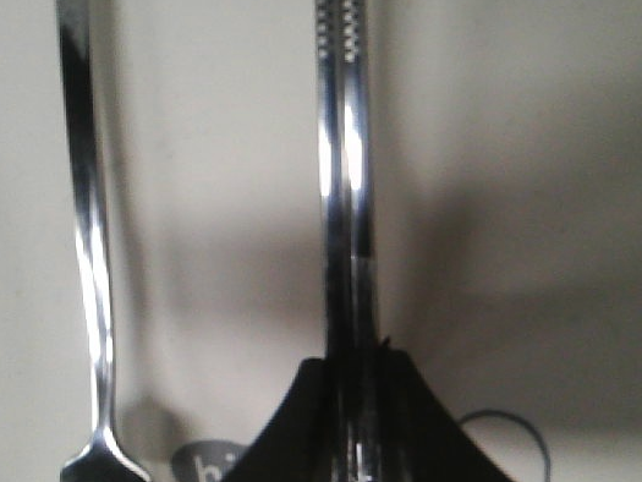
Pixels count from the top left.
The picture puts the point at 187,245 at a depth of 0.14 m.
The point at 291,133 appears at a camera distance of 0.12 m.
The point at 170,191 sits 0.13 m from the camera.
